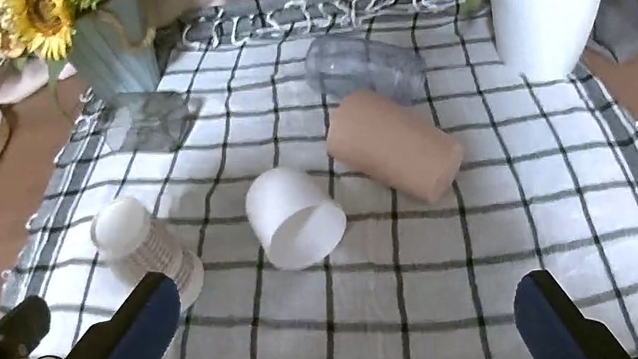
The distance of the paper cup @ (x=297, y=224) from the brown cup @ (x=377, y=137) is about 10.1 centimeters.
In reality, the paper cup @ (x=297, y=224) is 8.4 centimeters wide.
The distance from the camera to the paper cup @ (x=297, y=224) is 32.1 centimeters.
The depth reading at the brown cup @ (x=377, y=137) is 36.6 centimeters.
